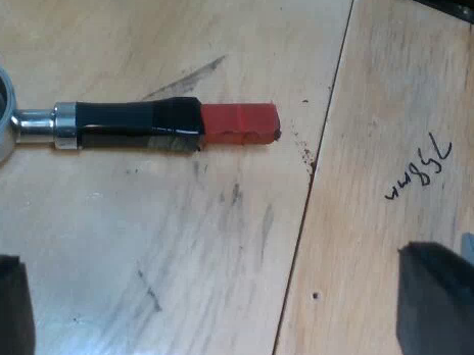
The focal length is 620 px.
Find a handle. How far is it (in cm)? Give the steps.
Pixel: (166, 123)
Opposite edges: (76, 124), (202, 124)
Apparent size = 202 - 76 = 126 px
Actual size: about 7.0 cm
Distance from the camera = focal length * actual size / apparent size = 620 * 7.0 / 126 = 34.4 cm
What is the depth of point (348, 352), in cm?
33.9
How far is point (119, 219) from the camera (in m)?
0.343
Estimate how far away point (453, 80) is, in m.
0.447
